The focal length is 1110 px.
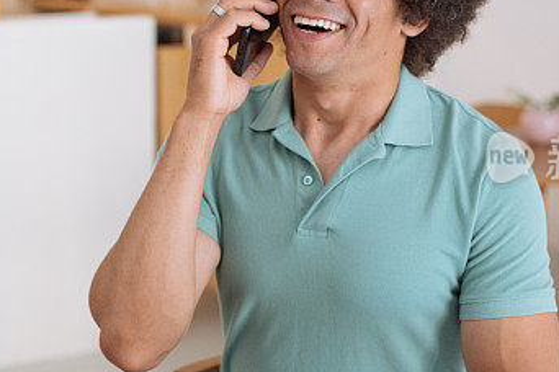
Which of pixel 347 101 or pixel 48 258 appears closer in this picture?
pixel 347 101

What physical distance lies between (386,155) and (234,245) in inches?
10.2

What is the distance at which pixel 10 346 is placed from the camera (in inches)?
157

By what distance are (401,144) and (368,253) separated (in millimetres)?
170

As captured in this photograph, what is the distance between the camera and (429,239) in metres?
1.55

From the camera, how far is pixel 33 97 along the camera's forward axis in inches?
152

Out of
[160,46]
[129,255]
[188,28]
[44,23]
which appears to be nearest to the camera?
[129,255]

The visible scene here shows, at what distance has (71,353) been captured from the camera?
4.12 metres

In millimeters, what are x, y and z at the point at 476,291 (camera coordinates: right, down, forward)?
(264, 142, 1534)

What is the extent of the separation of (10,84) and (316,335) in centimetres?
249

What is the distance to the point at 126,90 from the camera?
406 centimetres

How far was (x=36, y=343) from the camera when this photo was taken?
13.2ft

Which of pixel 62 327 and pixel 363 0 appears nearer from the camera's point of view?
pixel 363 0

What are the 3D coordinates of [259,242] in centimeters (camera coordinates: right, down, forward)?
(-3, 8, 162)

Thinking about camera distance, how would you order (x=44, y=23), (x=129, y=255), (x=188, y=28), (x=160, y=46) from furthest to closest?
(x=188, y=28), (x=160, y=46), (x=44, y=23), (x=129, y=255)

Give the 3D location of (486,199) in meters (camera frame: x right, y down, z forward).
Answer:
(0.28, 0.02, 1.55)

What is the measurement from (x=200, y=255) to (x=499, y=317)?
436 millimetres

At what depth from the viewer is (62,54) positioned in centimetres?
390

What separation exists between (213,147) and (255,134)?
0.24 feet

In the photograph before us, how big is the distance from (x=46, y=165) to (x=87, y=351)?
739 mm

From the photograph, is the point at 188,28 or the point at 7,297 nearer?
the point at 7,297

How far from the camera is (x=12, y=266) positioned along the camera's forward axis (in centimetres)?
393

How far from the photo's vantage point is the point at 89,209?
4060 millimetres
